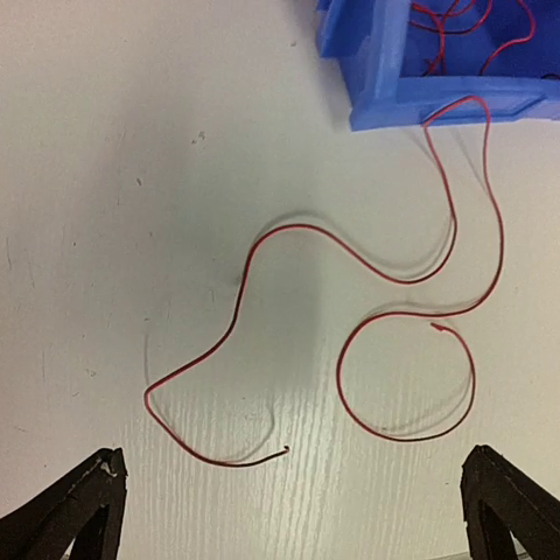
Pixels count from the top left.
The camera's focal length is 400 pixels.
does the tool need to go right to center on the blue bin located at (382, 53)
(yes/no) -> yes
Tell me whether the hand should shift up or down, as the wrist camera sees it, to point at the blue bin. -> In image space, the end effector points at the blue bin after moving up.
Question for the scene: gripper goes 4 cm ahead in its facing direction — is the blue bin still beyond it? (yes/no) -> yes
